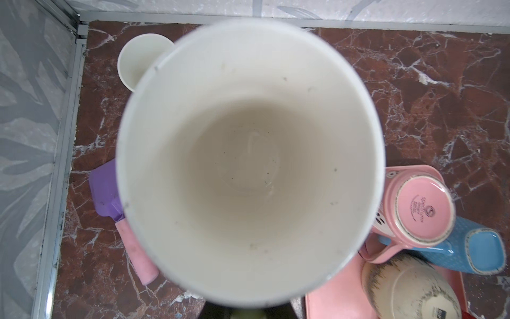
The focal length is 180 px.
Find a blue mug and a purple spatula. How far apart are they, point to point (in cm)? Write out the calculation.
Blue mug: at (461, 251), depth ≈ 22.0 cm
Purple spatula: at (101, 177), depth ≈ 30.0 cm
Difference across the image ≈ 51.7 cm
Depth difference = 30.0 − 22.0 = 8.0 cm
Distance = √(difference across the image² + depth difference²) = √(51.7² + 8.0²) = 52.3 cm
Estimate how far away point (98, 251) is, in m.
0.30
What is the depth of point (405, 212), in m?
0.21
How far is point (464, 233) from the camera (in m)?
0.22
